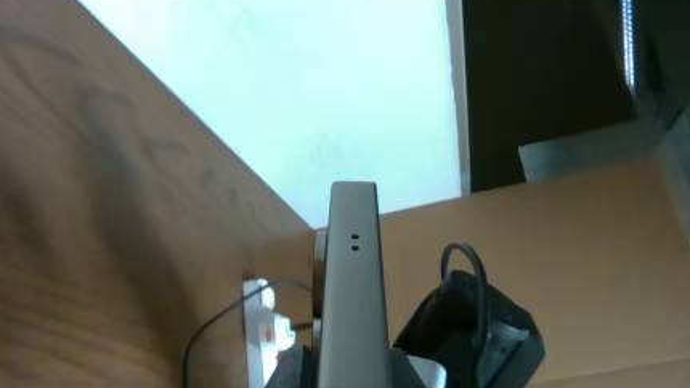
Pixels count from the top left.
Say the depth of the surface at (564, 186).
about 110.2 centimetres
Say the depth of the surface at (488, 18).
about 77.8 centimetres
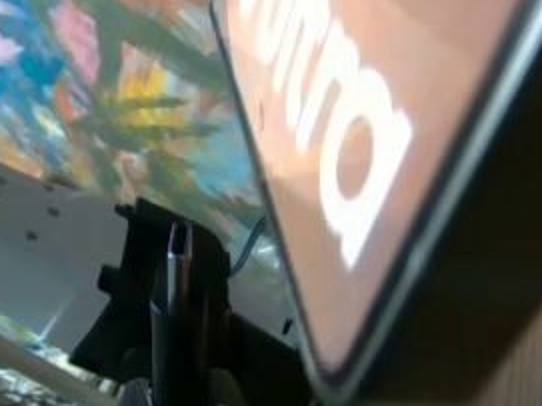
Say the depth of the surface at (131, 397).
about 8.3 centimetres
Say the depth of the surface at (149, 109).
about 118.7 centimetres
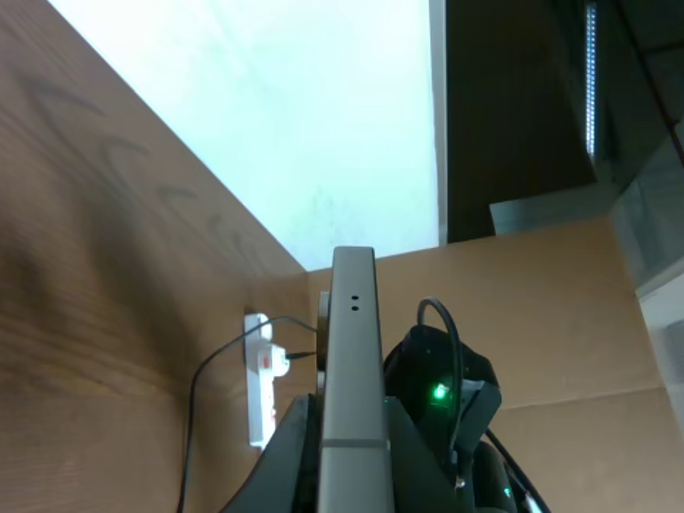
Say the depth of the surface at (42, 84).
about 41.5 centimetres
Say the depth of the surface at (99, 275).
about 44.8 centimetres
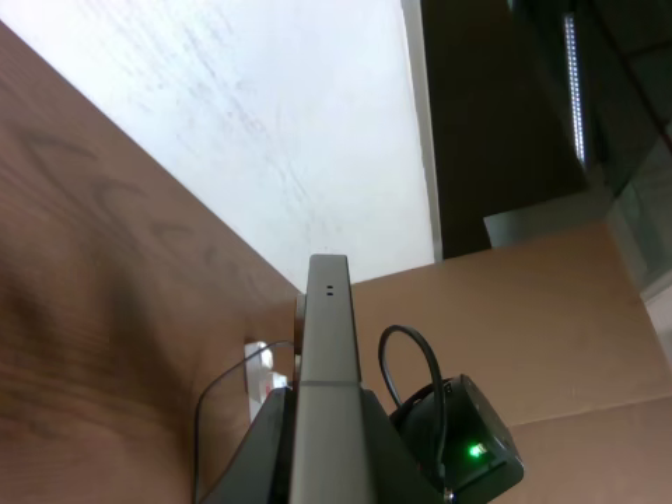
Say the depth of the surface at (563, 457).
about 92.4 centimetres
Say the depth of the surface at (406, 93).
about 58.7 centimetres
